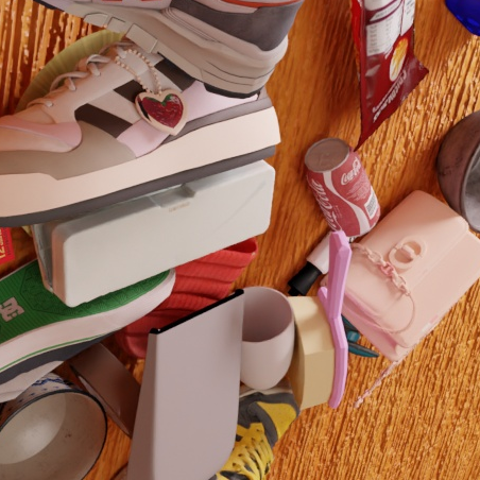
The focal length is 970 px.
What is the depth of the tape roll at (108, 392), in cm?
83.7
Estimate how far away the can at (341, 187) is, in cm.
93.5
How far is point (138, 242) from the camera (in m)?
0.72
